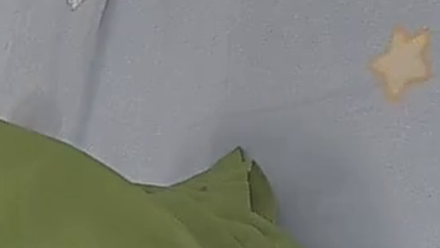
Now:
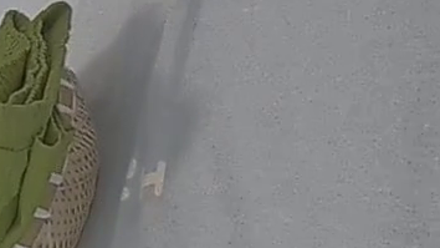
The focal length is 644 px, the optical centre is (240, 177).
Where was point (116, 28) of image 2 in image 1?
[41, 67]
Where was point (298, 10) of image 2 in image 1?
[175, 52]
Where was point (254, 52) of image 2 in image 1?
[142, 90]
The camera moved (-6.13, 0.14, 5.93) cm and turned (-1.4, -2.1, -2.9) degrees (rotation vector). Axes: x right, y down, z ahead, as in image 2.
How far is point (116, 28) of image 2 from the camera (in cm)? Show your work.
In image 1: (41, 67)
Lens distortion: too large to triangulate
Depth ≈ 61.8 cm
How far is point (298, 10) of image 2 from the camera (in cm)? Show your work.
In image 1: (175, 52)
Lens distortion: small
Without the rotation = (175, 52) rotated by (1.4, 2.1, 2.9) degrees = (205, 33)
Parallax in x = 205 - 298 = -93 px
Pixels from centre = 205 - 240 = -35 px
Depth = (focal length × move right - pixels from centre × move ahead) / parallax = (644 × (-6.13) - (-35) × 5.93) / (-93) = (-3947.72 - (-207.55)) / (-93) = -3740.17 / (-93) = 40.2 cm
